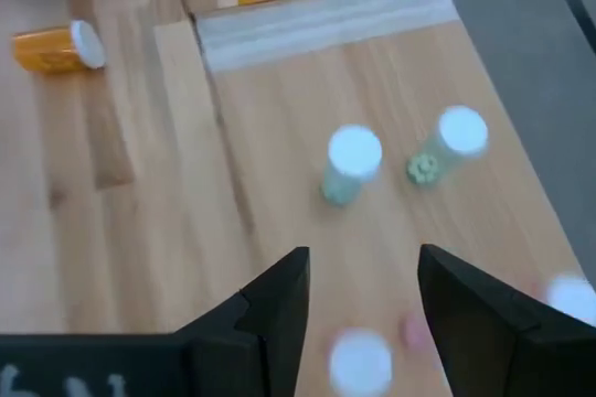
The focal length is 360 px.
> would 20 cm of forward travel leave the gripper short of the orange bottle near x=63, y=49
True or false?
True.
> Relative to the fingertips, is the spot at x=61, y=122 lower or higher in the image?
Higher.
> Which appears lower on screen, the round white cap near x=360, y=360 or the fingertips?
The round white cap near x=360, y=360.
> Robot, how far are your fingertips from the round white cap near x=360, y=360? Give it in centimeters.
6.2 cm.
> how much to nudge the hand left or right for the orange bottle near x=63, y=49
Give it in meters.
Left 0.280 m.
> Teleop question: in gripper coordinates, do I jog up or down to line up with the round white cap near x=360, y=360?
Down.
